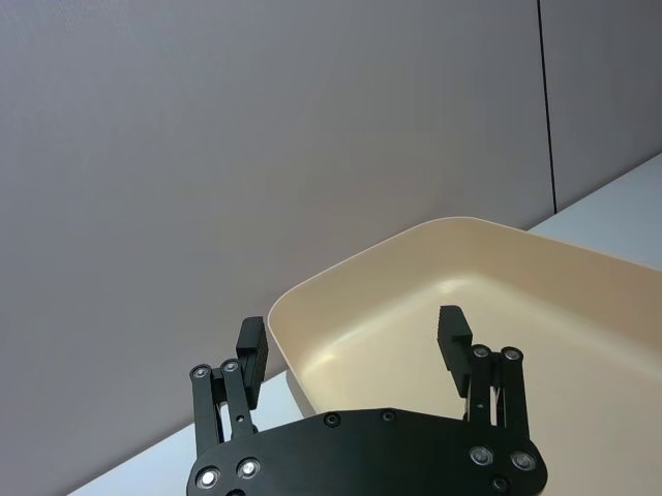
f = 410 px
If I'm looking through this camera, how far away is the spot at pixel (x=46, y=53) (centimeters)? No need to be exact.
The camera is 25cm from the spot at pixel (x=46, y=53).
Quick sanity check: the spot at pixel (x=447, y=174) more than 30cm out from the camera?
Yes
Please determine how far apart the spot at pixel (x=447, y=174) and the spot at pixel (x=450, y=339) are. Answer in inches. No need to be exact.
Looks like 13in.
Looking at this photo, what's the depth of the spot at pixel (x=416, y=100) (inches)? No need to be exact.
Roughly 16in.
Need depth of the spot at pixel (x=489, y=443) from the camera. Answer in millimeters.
111mm.
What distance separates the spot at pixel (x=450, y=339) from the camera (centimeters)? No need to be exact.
I'd say 16cm.
